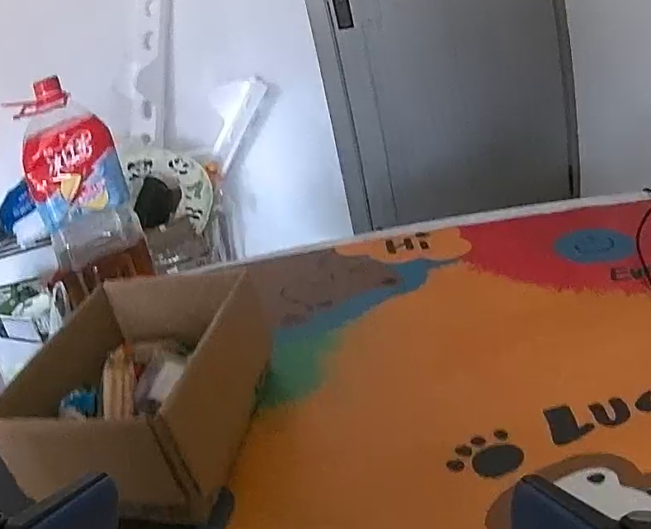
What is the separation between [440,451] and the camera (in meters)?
0.417

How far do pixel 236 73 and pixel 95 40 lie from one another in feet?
1.704

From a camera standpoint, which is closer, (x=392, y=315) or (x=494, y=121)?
(x=392, y=315)

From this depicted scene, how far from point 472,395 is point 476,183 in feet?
6.060

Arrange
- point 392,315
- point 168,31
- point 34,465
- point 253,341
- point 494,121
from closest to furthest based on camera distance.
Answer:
point 34,465
point 253,341
point 392,315
point 168,31
point 494,121

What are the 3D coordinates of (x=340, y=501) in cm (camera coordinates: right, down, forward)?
(1.0, 15.9, 39.4)

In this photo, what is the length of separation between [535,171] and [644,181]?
0.598m

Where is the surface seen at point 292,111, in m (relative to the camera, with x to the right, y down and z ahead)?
(-0.112, -0.531, 2.094)

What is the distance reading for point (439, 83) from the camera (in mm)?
2058

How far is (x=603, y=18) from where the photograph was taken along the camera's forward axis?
5.333 ft

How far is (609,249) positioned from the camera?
632mm

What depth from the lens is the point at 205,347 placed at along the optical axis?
41.5cm

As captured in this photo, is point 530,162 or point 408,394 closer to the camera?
point 408,394

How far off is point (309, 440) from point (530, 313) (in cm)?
24.2

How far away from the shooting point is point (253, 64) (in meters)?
2.020

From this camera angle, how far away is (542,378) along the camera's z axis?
46.4 centimetres

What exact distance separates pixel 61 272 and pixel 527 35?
184.2 centimetres

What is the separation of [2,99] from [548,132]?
2014 millimetres

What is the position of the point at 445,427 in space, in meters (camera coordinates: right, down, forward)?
(0.089, 0.119, 0.437)

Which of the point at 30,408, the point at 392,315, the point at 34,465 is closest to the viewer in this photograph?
the point at 34,465

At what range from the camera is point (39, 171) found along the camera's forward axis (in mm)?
608

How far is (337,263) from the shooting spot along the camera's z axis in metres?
0.729

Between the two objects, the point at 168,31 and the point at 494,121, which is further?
the point at 494,121
